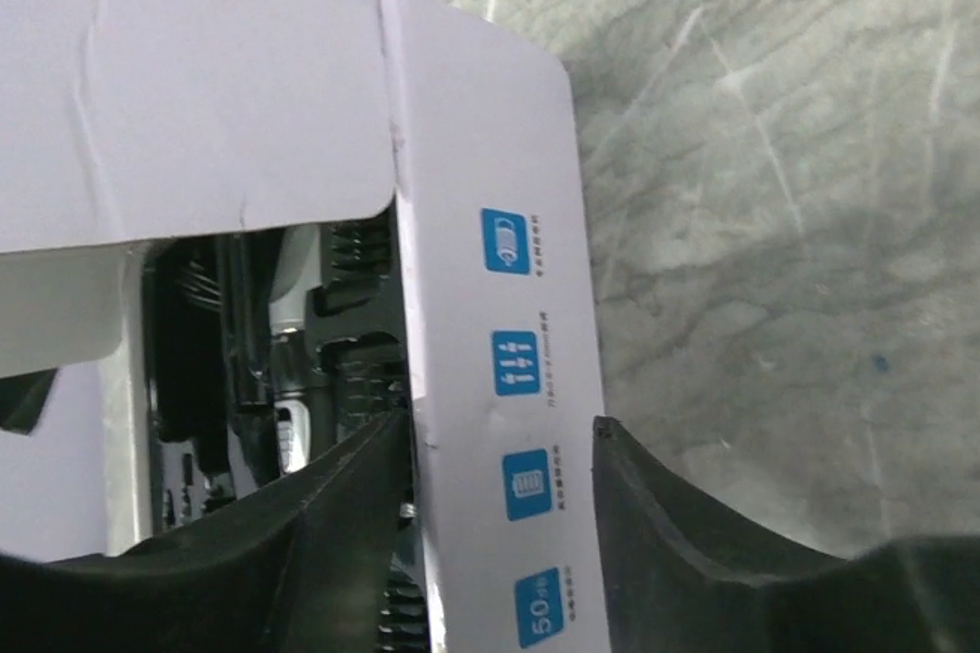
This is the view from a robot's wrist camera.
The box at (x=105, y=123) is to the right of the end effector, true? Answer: no
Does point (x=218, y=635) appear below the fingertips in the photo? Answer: yes
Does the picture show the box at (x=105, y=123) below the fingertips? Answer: no
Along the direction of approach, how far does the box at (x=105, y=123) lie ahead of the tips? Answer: approx. 0.014 metres
